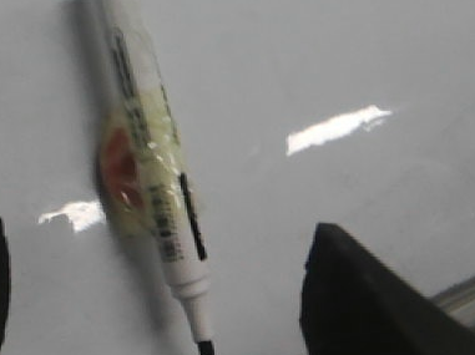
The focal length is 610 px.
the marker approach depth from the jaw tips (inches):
2.8
